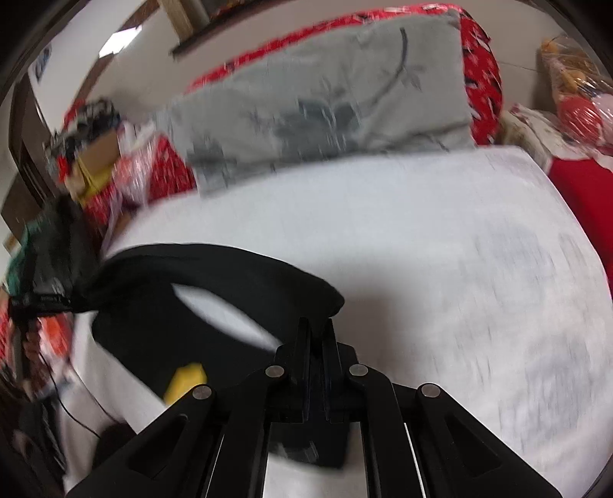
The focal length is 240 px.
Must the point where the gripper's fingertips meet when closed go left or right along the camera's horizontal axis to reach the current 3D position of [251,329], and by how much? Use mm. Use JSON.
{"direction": "left", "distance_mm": 65}

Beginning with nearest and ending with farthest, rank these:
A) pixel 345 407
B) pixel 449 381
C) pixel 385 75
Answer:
pixel 345 407 → pixel 449 381 → pixel 385 75

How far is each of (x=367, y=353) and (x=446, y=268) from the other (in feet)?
0.376

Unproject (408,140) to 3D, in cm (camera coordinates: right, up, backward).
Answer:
(16.7, 21.2, -34.3)

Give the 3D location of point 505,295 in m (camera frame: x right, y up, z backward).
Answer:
(0.185, -0.031, -0.166)

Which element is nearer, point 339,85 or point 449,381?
point 449,381

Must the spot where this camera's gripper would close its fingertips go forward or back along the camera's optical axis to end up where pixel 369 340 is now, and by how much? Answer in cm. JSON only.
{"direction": "forward", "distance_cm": 6.6}

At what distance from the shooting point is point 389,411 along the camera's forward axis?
0.056 m

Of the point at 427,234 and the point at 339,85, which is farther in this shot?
the point at 339,85

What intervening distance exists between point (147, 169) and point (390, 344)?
0.825 meters

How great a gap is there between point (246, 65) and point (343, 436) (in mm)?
534

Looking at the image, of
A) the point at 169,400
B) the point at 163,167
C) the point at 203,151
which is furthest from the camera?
the point at 163,167

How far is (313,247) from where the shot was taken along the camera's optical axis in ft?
0.927

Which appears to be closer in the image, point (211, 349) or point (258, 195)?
point (211, 349)

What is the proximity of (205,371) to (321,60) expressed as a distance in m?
0.457

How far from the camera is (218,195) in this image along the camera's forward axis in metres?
0.487

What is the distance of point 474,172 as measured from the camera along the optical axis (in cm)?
27.6

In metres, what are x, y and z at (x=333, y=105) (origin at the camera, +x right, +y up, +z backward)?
(0.035, 0.254, -0.317)

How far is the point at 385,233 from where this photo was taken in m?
0.260

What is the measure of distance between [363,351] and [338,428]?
0.070m

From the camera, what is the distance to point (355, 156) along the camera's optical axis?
0.402m

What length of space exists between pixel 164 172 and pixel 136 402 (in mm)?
662

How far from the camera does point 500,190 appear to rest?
0.240 meters

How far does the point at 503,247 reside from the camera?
194mm

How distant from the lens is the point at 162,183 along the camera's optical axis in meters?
0.644

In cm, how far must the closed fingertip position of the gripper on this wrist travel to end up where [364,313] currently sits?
9.6

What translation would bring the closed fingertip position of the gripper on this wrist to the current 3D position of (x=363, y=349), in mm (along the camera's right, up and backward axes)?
(44, -38, -62)
